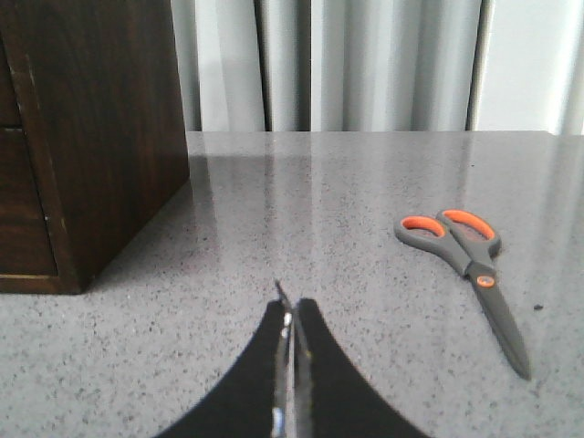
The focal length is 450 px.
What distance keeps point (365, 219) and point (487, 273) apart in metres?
0.131

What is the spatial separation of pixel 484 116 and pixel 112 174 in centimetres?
58.5

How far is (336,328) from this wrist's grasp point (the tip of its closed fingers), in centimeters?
15.8

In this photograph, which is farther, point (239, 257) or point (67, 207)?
point (239, 257)

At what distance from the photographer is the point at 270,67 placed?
0.716 m

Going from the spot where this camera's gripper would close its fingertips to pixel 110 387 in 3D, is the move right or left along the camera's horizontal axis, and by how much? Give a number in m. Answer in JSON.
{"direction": "left", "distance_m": 0.094}

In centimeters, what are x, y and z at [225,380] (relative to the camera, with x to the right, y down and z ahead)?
(-1.2, 2.9, 7.7)

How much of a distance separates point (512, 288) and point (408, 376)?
11.8cm

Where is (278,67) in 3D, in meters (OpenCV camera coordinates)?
(-0.026, -0.225, 0.710)

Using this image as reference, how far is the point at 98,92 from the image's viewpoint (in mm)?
318

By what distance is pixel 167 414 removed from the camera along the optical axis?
213 mm

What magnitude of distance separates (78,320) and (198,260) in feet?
0.312

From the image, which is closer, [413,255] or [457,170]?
[413,255]

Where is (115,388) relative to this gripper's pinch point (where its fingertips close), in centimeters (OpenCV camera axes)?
(-9.2, 5.9, 11.1)

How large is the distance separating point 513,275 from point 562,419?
0.423 ft

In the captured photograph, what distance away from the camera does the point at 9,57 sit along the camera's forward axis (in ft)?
0.808

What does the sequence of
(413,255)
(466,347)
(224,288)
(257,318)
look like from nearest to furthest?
(466,347) → (257,318) → (224,288) → (413,255)

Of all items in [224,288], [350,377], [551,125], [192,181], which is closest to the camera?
[350,377]

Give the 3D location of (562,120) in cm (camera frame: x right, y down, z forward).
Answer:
(40.3, -13.3, 68.0)

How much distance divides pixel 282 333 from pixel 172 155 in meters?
0.409

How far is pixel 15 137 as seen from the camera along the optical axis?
0.863 feet

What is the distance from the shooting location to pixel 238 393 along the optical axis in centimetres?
7.3

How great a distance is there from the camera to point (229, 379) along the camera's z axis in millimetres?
78

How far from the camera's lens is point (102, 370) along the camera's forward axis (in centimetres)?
24.0

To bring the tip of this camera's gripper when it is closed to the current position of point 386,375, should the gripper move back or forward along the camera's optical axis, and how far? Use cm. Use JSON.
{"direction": "forward", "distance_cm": 11.5}

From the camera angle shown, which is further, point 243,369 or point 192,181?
point 192,181

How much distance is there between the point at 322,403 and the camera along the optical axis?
7.0 cm
